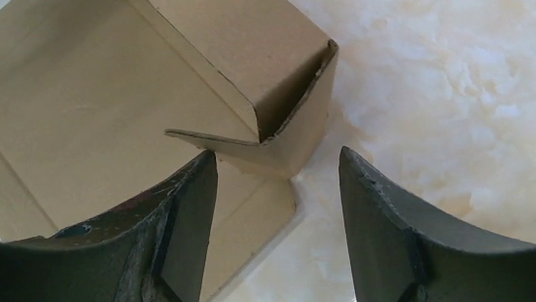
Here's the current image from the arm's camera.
[request] Exercise: find the lateral displacement from the fingertips to the box near [165, 38]. In cm, please. Format: JSON Count right as positive.
[reply] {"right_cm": -7.8}
[request] I need the distance from the fingertips to the cardboard near [81, 84]. In cm, please. Format: JSON
[reply] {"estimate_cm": 17.7}
[request] Along the approach vector, what's the offset from the TCP to the box near [165, 38]? In cm, please. Format: JSON
[reply] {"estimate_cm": 12.0}
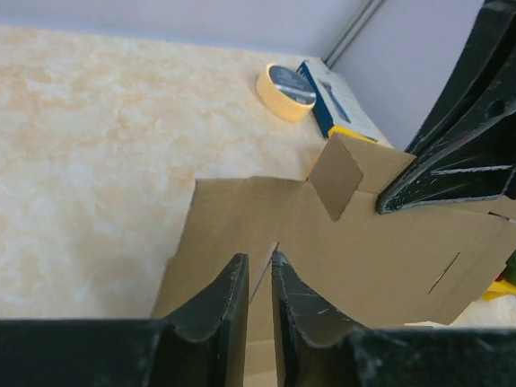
[request] Exercise: find the lateral displacement from the fingertips to the paper box near [410, 265]. In cm, please. Format: JSON Count right as positive.
[reply] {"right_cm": 11.9}
[request] Along the approach vector, what's the offset from the TCP to the paper box near [410, 265]? In cm, please. Format: JSON
[reply] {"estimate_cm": 6.6}
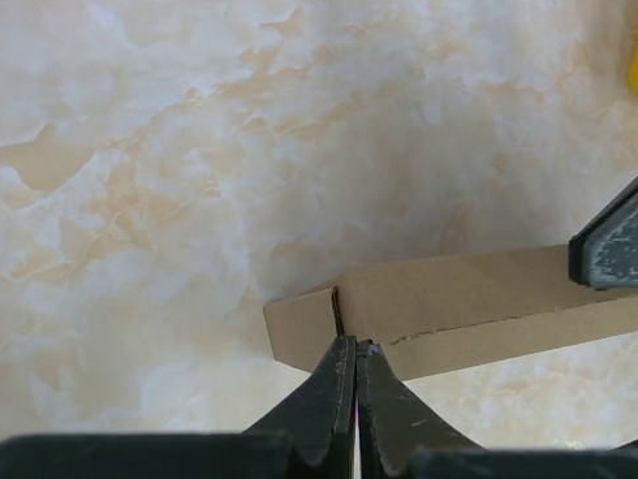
[request] Exercise: find the lateral displacement from the fingertips to the cardboard near [445, 314]. In cm, please. Format: JSON Positive means right.
[reply] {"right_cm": 2.6}
[request] Along the approach vector, what's the offset from the TCP to the cardboard near [445, 314]? In cm, please. Format: JSON
[reply] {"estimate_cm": 0.9}
